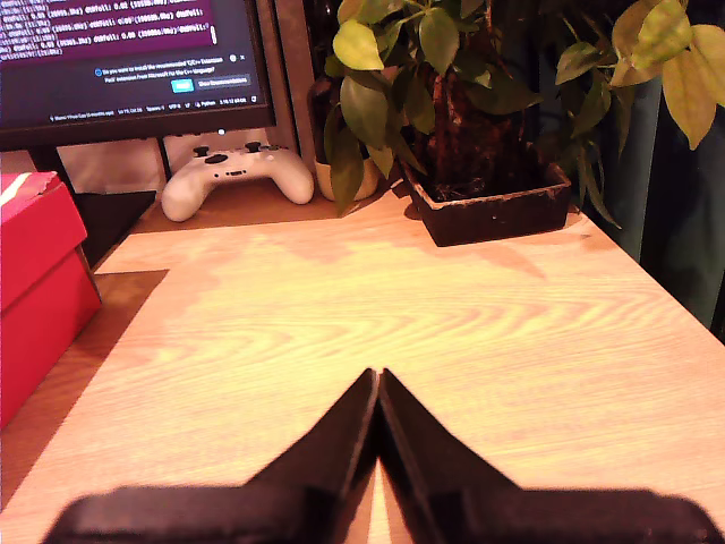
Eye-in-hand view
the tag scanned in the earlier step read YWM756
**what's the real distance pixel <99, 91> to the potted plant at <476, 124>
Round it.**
My estimate is 31 centimeters.

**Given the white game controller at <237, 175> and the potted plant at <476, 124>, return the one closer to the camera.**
It's the potted plant.

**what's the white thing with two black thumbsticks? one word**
controller

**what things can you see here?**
screen, game controller, plants, red box, wooden table

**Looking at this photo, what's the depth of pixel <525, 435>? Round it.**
Close to 27 centimeters.

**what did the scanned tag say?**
YWM756

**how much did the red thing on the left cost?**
i can't tell its price from a photo.

